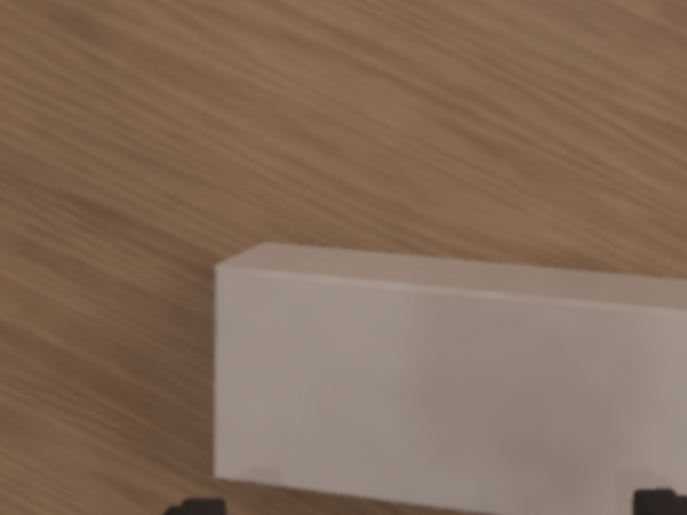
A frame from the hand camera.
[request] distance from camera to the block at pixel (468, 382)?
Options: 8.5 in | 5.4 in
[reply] 5.4 in
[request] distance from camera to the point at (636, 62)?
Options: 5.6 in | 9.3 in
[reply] 5.6 in
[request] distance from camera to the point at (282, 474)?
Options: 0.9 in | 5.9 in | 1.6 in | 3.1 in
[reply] 5.9 in
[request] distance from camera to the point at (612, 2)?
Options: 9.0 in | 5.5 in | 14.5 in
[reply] 5.5 in
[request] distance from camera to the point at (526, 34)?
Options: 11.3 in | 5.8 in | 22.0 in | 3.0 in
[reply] 5.8 in
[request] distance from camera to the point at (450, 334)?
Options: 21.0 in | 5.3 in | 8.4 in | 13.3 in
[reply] 5.3 in
